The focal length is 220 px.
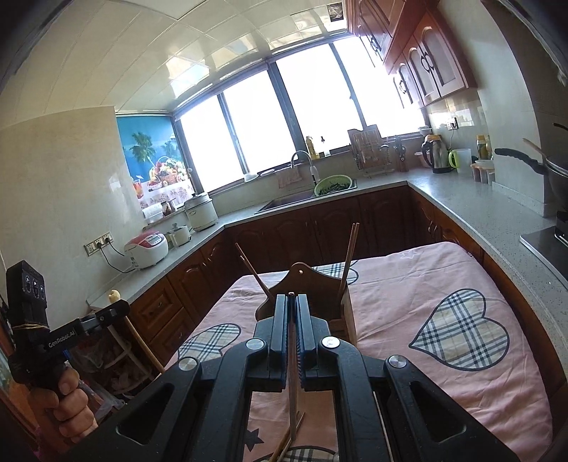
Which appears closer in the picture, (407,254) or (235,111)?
(407,254)

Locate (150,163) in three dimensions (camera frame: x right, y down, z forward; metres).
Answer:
(-1.432, -0.839, 1.837)

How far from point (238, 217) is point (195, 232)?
0.42 metres

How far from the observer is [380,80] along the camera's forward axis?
153.0 cm

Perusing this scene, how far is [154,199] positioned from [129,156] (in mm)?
541

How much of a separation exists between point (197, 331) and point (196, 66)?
2.15 metres

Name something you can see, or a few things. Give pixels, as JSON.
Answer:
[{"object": "wooden utensil caddy", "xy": [341, 313]}]

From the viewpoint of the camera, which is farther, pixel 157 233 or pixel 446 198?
pixel 157 233

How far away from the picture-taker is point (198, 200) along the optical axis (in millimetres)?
1805

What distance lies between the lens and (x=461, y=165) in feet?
3.02

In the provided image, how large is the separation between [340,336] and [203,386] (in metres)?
0.29

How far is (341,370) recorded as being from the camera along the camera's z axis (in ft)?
0.21

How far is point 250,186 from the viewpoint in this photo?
7.191 ft

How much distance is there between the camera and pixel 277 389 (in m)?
0.07

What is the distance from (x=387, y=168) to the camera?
1.59 metres

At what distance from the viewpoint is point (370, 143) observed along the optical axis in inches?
61.17

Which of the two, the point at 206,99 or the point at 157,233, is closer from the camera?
the point at 157,233

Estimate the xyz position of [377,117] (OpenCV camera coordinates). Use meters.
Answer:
(0.860, -1.211, 1.715)
